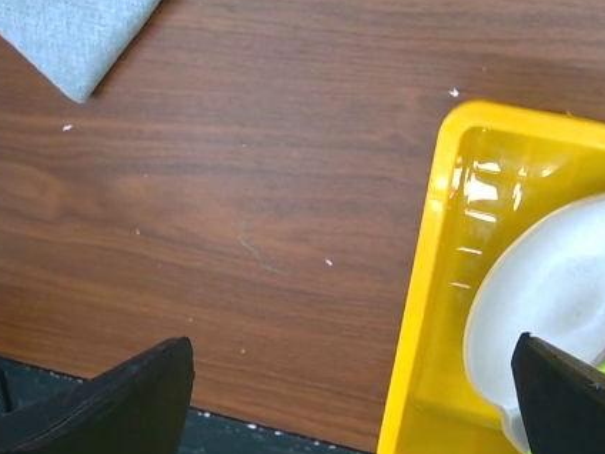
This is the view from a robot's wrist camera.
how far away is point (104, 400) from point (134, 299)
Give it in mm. Approximately 380 millimetres.
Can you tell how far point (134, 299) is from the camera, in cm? Around 46.5 centimetres.
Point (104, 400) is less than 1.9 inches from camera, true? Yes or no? no
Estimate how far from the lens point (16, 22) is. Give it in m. Point (16, 22) sits about 0.393 metres away.
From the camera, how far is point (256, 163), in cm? 38.8 centimetres.
